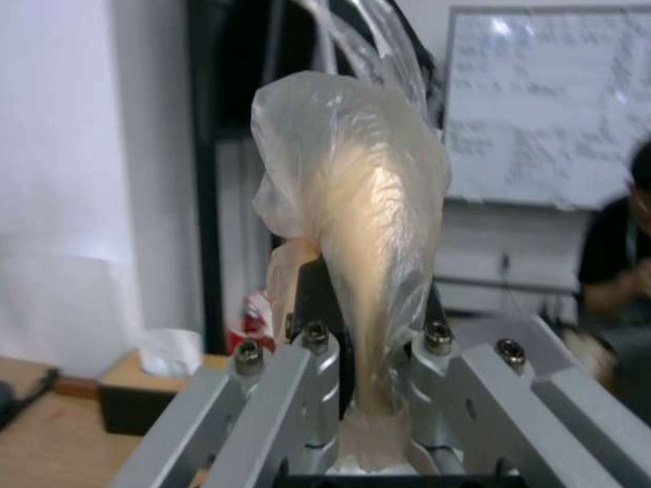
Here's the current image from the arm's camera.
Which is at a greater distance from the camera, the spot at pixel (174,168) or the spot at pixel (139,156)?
spot at pixel (174,168)
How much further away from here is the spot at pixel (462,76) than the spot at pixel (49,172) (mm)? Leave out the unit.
1391
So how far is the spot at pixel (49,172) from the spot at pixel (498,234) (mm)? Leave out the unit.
2497
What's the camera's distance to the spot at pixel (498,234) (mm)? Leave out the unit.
2413
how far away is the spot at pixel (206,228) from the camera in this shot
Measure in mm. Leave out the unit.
759
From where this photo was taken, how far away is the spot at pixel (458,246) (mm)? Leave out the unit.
2478
